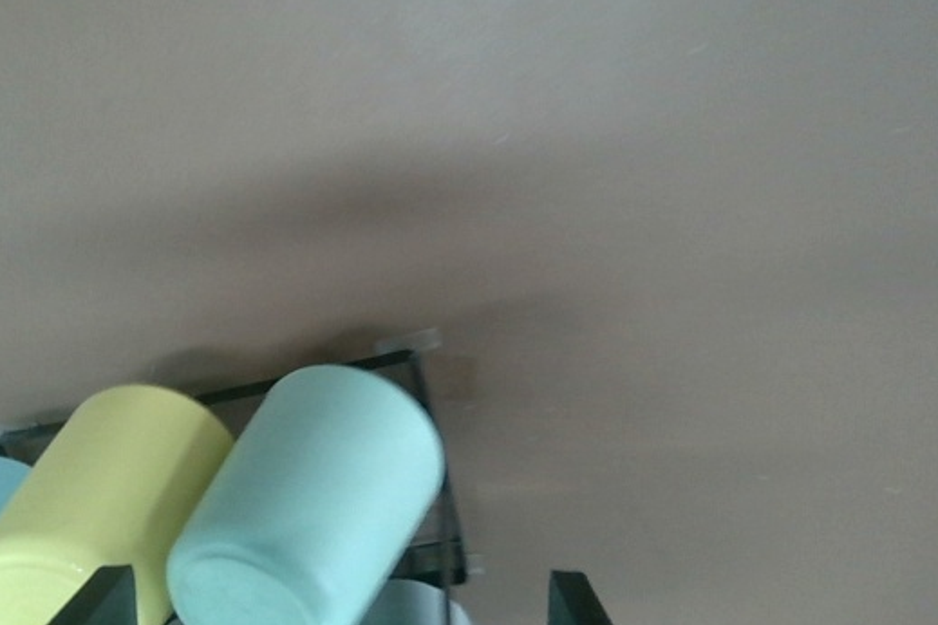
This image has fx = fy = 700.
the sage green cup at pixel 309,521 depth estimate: 20.4 centimetres.
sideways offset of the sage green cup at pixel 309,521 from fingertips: 1.4 centimetres left.
